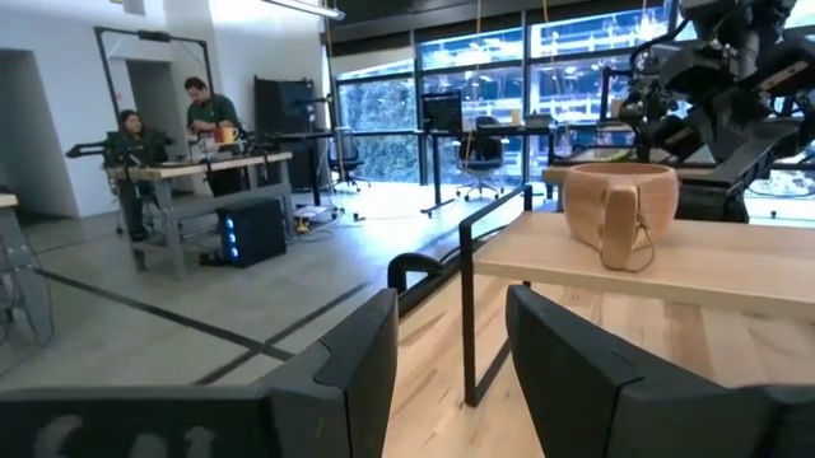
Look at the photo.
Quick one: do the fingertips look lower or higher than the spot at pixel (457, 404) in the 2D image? Higher
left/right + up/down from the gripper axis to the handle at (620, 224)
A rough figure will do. Right 14 centimetres / down 4 centimetres
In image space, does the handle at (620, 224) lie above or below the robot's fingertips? Above
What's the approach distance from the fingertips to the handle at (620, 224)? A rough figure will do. About 19 centimetres
